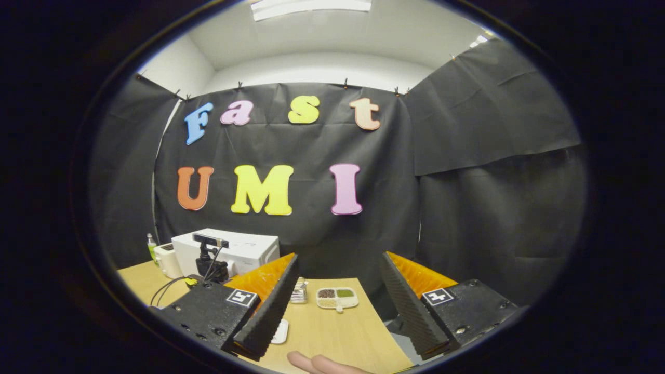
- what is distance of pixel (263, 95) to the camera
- about 0.861 meters
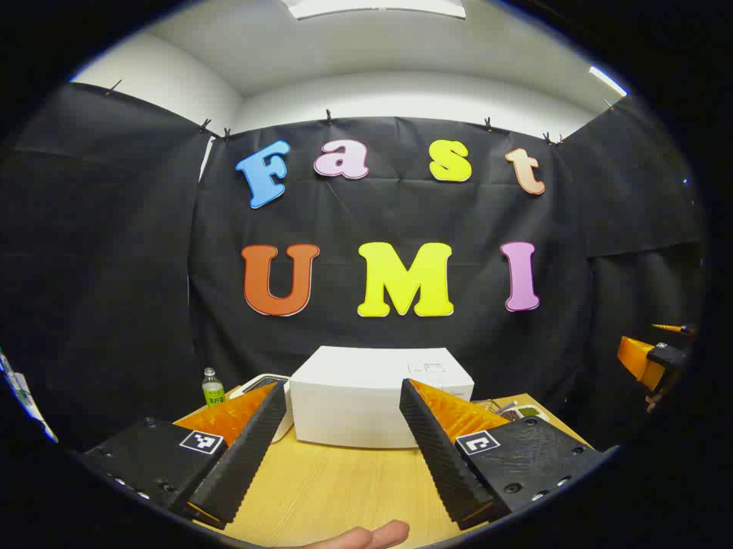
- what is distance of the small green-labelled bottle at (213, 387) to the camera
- about 0.459 meters
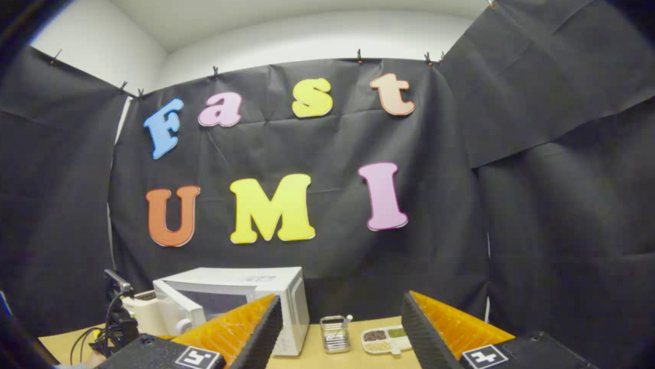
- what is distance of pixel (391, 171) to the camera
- about 0.990 meters
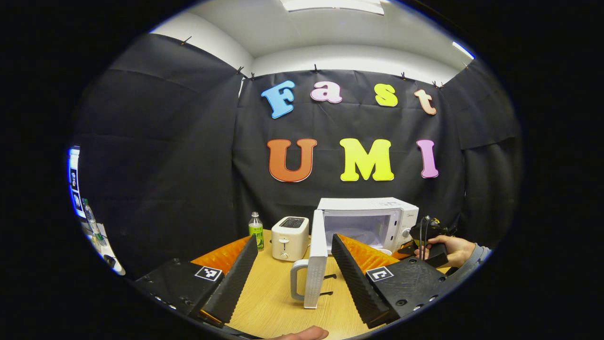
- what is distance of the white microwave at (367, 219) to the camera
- about 0.604 meters
